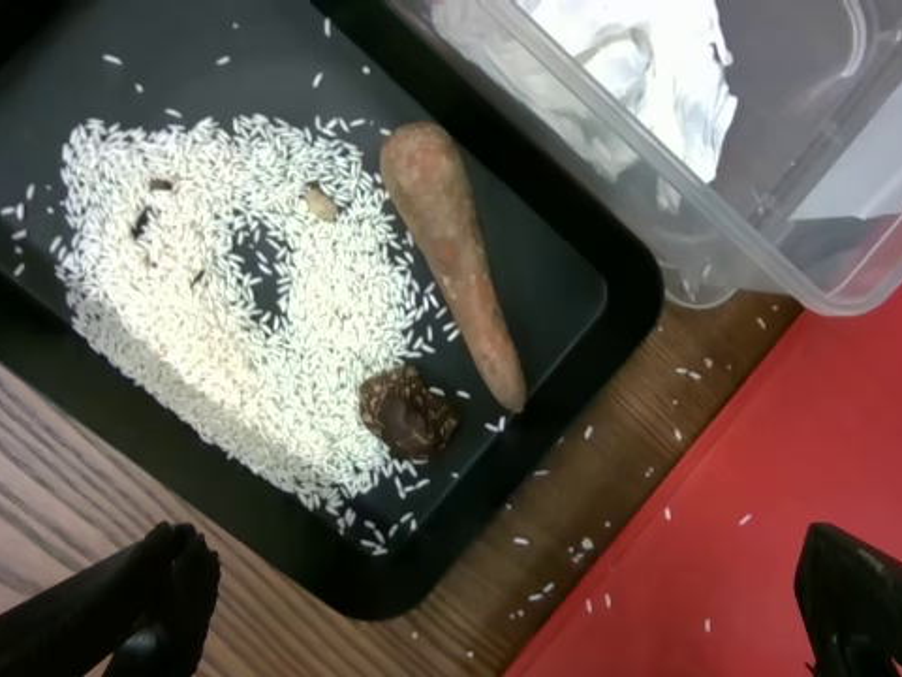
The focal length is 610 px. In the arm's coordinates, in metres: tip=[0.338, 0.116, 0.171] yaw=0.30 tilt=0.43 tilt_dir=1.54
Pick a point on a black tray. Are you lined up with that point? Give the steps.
Black tray: pixel (17, 113)
Going straight down, the gripper lands at: (445, 398)
Error right in the image ≈ -0.170 m
Error up in the image ≈ 0.114 m
Image right, in the arm's axes = (cos(yaw), sin(yaw)) = (cos(0.30), sin(0.30)) = (0.955, 0.296)
Image up, in the arm's axes = (-sin(yaw), cos(yaw)) = (-0.296, 0.955)
Move = error right · image right + error up · image up = -0.170 · (0.955, 0.296) + 0.114 · (-0.296, 0.955) = (-0.196, 0.059) m
New position = tip + move = (0.338, 0.116) + (-0.196, 0.059) = (0.142, 0.175) m
Length of the move = √((-0.196)² + 0.059²) = 0.205 m
Lined up (within 0.02 m)? 0.205 ≥ 0.02, so no
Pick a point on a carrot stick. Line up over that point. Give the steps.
Carrot stick: pixel (459, 254)
Going straight down, the gripper lands at: (445, 398)
Error right in the image ≈ 0.004 m
Error up in the image ≈ 0.061 m
Image right, in the arm's axes = (cos(yaw), sin(yaw)) = (cos(0.30), sin(0.30)) = (0.955, 0.296)
Image up, in the arm's axes = (-sin(yaw), cos(yaw)) = (-0.296, 0.955)
Move = error right · image right + error up · image up = 0.004 · (0.955, 0.296) + 0.061 · (-0.296, 0.955) = (-0.014, 0.059) m
New position = tip + move = (0.338, 0.116) + (-0.014, 0.059) = (0.324, 0.175) m
Length of the move = √((-0.014)² + 0.059²) = 0.061 m
Lined up already (within 0.02 m)? 0.061 ≥ 0.02, so no
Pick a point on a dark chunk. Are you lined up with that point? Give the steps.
Dark chunk: pixel (406, 409)
Going straight down, the gripper lands at: (445, 398)
Error right in the image ≈ -0.016 m
Error up in the image ≈ -0.002 m
Image right, in the arm's axes = (cos(yaw), sin(yaw)) = (cos(0.30), sin(0.30)) = (0.955, 0.296)
Image up, in the arm's axes = (-sin(yaw), cos(yaw)) = (-0.296, 0.955)
Move = error right · image right + error up · image up = -0.016 · (0.955, 0.296) + (-0.002) · (-0.296, 0.955) = (-0.015, -0.007) m
New position = tip + move = (0.338, 0.116) + (-0.015, -0.007) = (0.323, 0.109) m
Length of the move = √((-0.015)² + (-0.007)²) = 0.017 m
Lined up (within 0.02 m)? 0.017 < 0.02, so yes
